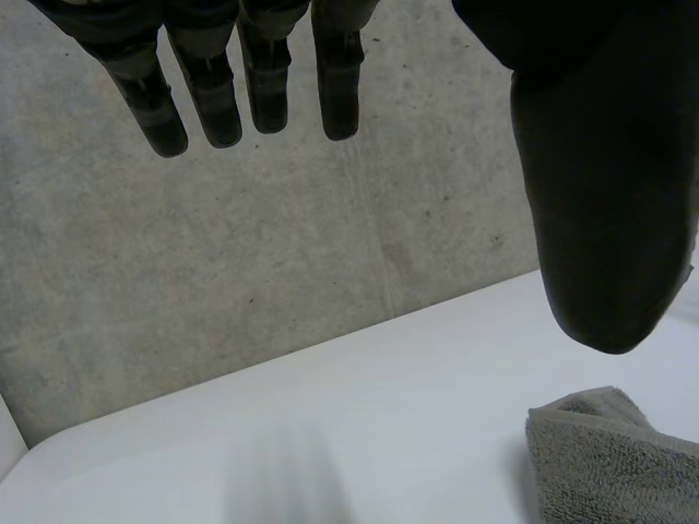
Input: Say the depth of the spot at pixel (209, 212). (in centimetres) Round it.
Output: 62 centimetres
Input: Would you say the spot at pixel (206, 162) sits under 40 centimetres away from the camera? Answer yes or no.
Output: no
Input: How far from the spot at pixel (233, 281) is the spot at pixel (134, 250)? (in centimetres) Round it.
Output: 14 centimetres
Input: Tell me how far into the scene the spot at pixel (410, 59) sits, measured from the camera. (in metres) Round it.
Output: 0.65 metres
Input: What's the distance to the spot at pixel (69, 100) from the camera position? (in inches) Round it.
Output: 22 inches
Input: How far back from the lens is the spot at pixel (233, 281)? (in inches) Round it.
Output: 25 inches
